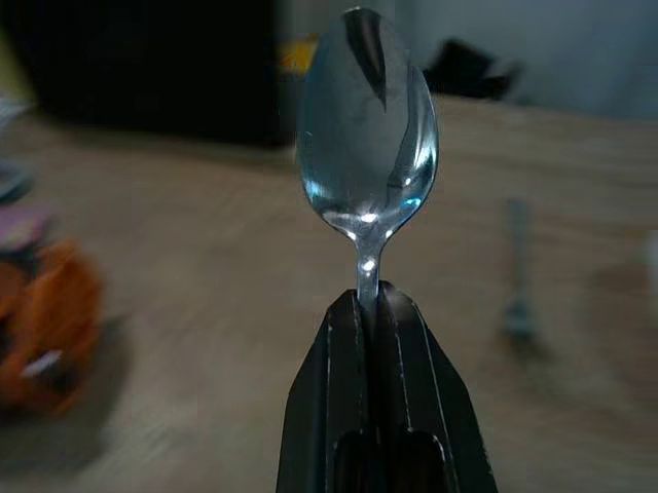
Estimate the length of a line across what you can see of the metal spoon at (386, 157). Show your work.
True size ≈ 4.1 cm
Edge pixels: (297, 157), (438, 157)
Apparent size = 438 − 297 = 141 px
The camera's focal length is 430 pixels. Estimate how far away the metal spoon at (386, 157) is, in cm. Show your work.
Distance = focal length × true size ÷ apparent size = 430 × 4.1 ÷ 141 = 12.5 cm
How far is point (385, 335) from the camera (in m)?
0.084
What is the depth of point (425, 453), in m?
0.063
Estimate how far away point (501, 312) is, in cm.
26.9
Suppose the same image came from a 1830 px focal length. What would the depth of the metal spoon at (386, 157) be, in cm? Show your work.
Distance = focal length × true size ÷ apparent size = 1830 × 4.1 ÷ 141 = 53.2 cm
